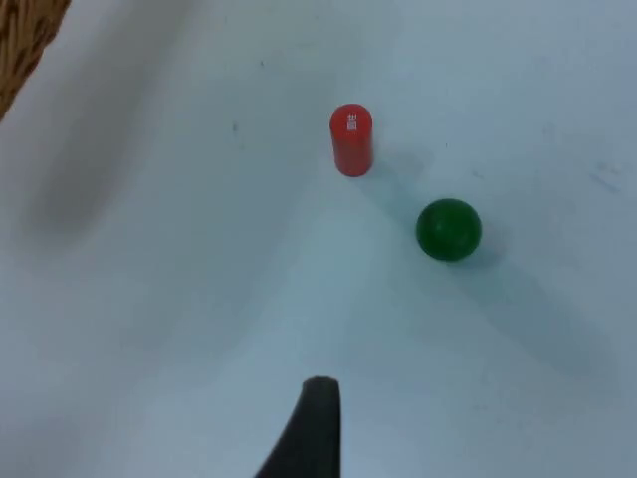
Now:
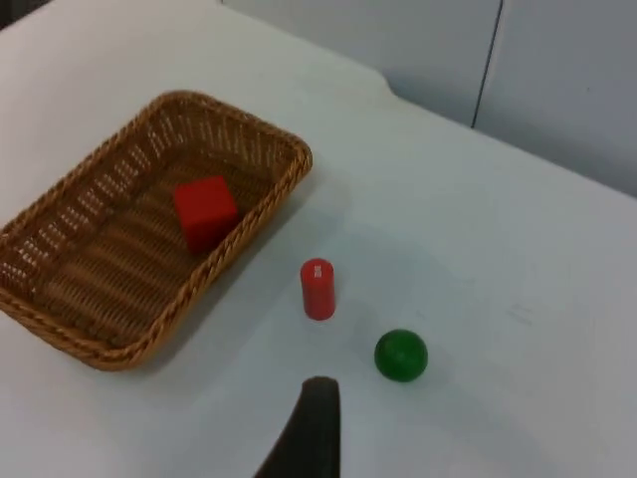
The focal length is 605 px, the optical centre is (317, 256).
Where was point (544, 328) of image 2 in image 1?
[635, 197]
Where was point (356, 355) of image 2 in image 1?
[395, 222]
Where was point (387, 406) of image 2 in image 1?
[427, 287]
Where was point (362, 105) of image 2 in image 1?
out of view
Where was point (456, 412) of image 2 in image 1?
[508, 298]
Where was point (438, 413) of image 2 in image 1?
[487, 298]
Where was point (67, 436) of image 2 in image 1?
[65, 300]
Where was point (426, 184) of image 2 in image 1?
out of view
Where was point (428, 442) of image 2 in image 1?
[471, 331]
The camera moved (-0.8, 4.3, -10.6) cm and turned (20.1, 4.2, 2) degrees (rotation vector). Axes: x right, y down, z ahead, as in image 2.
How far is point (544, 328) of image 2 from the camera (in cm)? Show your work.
Match in image 1: (635, 197)
Lens distortion: small
With the camera's turn undone = (635, 197) rotated by (-20.1, -4.2, -2) degrees = (589, 401)
Shift in y = 401 - 328 = 73 px
Pixels from centre = 401 - 256 = 145 px
Depth = (focal length * move down - pixels from centre * move ahead) / shift = (605 * 4.3 - 145 * (-10.6)) / 73 = (2601.5 - (-1537)) / 73 = 4138.5 / 73 = 56.7 cm
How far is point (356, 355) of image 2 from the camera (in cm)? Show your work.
Match in image 1: (395, 222)
Lens distortion: small
With the camera's turn undone = (395, 222) rotated by (-20.1, -4.2, -2) degrees = (355, 437)
Shift in y = 437 - 355 = 82 px
Pixels from centre = 437 - 256 = 181 px
Depth = (focal length * move down - pixels from centre * move ahead) / shift = (605 * 4.3 - 181 * (-10.6)) / 82 = (2601.5 - (-1918.6)) / 82 = 4520.1 / 82 = 55.1 cm
